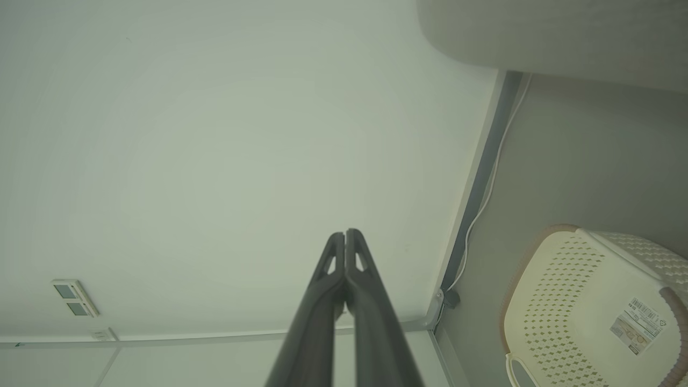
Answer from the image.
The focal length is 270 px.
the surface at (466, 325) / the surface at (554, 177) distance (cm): 56.5
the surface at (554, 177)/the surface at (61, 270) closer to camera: surface at (554, 177)
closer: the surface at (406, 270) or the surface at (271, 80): surface at (271, 80)
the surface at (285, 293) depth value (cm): 89.4
